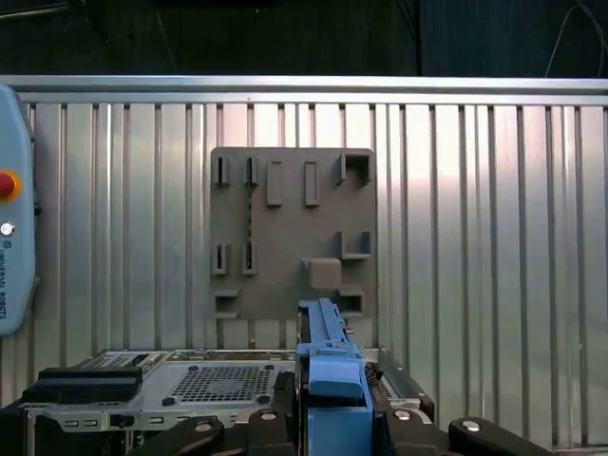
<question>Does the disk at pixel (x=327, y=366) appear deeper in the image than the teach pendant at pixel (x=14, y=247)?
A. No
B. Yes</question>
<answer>A</answer>
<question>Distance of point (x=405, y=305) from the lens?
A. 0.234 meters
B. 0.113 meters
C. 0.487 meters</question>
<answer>C</answer>
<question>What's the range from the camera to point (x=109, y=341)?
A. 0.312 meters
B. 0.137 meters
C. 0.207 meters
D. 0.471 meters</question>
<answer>D</answer>
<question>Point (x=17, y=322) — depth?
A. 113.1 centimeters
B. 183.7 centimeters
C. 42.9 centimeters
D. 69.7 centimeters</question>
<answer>C</answer>
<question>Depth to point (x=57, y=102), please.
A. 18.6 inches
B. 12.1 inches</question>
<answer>A</answer>
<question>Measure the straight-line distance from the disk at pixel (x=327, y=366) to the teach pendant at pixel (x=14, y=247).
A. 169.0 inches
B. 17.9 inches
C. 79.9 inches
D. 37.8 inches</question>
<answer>B</answer>
